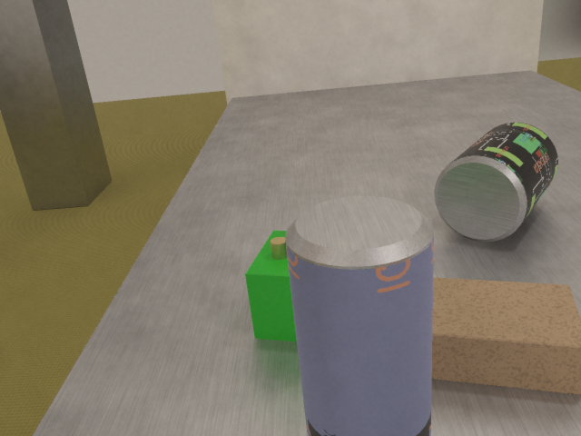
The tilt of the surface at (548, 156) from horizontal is 65 deg.
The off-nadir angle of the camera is 66 deg.
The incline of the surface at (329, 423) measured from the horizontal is 90 deg.
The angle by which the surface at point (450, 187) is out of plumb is 0 deg.
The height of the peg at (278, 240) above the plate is 0.4 in.
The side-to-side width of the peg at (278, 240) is 0.4 in.
